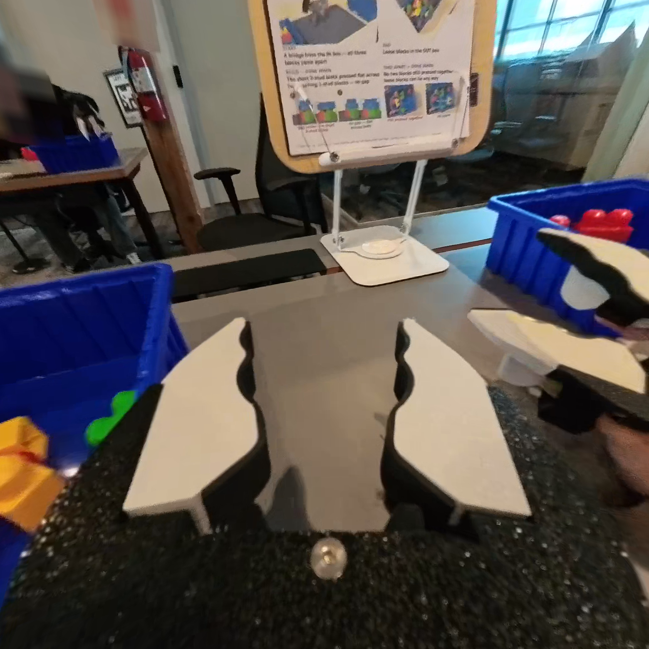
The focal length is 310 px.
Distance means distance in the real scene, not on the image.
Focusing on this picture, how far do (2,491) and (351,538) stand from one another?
0.262 metres

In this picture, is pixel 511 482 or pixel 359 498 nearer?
pixel 511 482

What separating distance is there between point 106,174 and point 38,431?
4.828 ft

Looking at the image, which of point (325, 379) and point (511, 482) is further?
point (325, 379)

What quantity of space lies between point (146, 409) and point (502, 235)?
51.8 cm

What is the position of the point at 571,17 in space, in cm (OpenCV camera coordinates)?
(284.7, -350.1, 378.3)

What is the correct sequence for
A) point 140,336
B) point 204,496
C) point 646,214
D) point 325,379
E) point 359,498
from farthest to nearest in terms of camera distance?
point 646,214, point 140,336, point 325,379, point 359,498, point 204,496

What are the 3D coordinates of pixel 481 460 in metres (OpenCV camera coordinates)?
(0.035, 0.031, 0.068)

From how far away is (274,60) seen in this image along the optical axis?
0.402m

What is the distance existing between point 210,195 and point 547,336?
155.32 inches

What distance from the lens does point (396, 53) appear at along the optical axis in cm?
43.4

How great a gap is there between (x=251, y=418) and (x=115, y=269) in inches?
13.93

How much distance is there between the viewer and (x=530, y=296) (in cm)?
43.6

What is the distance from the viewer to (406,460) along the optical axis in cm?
6.8

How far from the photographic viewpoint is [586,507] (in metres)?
0.059

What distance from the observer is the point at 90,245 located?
216.6cm

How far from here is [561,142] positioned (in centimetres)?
346.1

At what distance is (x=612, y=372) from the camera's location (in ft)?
0.544

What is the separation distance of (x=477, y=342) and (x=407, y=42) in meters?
0.406

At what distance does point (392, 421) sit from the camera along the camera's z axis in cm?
7.9

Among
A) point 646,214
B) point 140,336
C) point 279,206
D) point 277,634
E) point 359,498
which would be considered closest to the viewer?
point 277,634

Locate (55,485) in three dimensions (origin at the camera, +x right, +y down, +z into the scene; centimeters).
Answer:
(-19.4, 11.7, 21.8)
